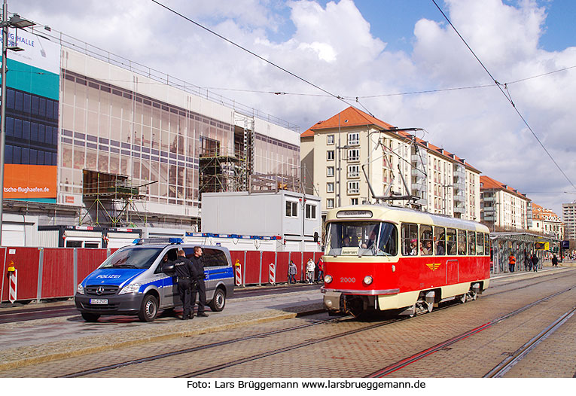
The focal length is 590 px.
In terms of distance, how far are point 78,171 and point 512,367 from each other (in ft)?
136

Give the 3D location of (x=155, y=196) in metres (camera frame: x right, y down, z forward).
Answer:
(-11.83, -0.10, 52.75)

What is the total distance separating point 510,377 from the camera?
304 inches

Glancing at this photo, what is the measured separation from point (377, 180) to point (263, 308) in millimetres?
62966

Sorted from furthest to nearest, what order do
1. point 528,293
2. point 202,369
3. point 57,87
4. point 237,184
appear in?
point 237,184 → point 57,87 → point 528,293 → point 202,369

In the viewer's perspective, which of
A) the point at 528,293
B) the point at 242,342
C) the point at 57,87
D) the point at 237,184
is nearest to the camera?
the point at 242,342

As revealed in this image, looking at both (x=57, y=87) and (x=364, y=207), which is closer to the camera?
(x=364, y=207)

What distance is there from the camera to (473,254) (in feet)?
67.3

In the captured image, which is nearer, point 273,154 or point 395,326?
point 395,326

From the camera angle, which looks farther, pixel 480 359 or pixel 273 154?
pixel 273 154

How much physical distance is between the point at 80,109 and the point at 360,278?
3732 centimetres

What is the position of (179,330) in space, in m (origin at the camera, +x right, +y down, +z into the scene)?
(-2.21, 2.69, 12.02)

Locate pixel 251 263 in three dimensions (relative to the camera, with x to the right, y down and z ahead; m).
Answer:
(-2.08, 3.71, 33.31)

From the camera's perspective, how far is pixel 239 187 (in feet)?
208

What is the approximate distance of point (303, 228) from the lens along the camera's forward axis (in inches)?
1818

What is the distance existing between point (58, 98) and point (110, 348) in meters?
37.2

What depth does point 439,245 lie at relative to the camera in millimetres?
16922

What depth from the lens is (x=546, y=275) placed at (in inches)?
1925

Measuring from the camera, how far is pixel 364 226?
46.2ft

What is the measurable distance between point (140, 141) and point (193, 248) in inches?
1484

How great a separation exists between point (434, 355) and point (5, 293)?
50.6ft

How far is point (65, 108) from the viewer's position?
144 ft

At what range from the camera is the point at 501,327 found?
1324cm
